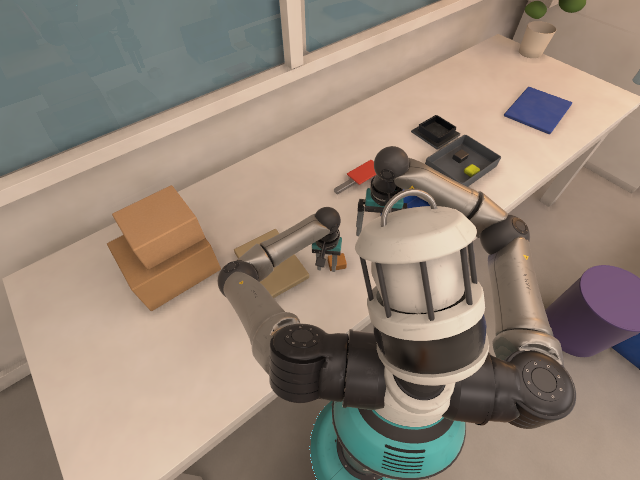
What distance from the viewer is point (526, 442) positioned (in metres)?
1.507

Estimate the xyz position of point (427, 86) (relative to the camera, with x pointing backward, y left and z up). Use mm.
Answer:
(-1772, -528, 753)

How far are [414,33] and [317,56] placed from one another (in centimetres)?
69.7

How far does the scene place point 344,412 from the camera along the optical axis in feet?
2.050

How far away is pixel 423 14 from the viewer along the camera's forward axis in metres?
1.720

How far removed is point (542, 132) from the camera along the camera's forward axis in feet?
5.122

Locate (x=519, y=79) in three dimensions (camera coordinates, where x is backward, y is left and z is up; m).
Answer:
(-1.803, -0.996, 0.801)

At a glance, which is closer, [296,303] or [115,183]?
[296,303]

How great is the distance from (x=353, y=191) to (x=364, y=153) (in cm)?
22.1

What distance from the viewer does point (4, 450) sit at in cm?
150.3

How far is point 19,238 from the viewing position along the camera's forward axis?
1.272m

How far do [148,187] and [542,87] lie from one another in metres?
1.882

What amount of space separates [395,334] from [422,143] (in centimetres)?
128.6

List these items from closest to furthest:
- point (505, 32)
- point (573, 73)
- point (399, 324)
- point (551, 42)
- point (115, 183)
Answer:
1. point (399, 324)
2. point (115, 183)
3. point (573, 73)
4. point (551, 42)
5. point (505, 32)

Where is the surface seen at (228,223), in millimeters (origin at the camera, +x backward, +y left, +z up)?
(-1280, 324, 58)

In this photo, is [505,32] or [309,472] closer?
[309,472]

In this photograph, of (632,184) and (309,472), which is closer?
(309,472)

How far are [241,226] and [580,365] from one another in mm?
1678

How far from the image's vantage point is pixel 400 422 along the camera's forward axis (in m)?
0.564

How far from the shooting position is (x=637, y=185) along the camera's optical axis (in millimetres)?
2267

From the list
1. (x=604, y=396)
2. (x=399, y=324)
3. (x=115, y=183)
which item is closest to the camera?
(x=399, y=324)

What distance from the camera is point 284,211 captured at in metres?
1.311

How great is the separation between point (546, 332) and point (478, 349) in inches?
10.08
